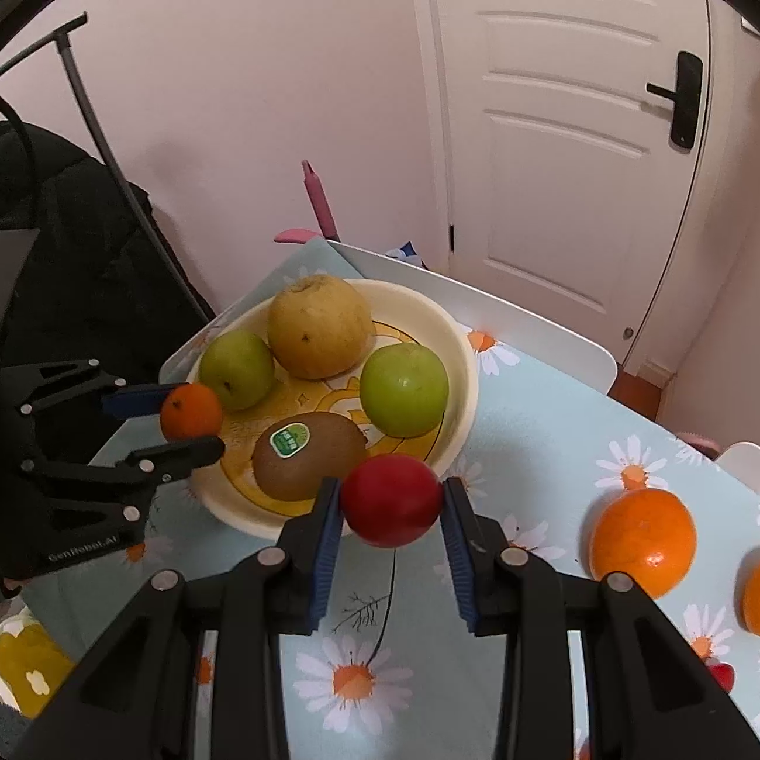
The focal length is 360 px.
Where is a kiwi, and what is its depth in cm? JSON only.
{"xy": [308, 462], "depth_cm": 16.7}
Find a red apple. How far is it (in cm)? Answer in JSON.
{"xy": [390, 500], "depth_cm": 10.6}
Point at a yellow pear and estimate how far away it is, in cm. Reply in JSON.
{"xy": [319, 325], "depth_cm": 20.4}
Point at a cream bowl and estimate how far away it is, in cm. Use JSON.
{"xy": [460, 373], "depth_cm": 20.1}
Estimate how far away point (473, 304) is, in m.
0.242
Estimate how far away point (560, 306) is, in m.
1.117
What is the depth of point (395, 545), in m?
0.113
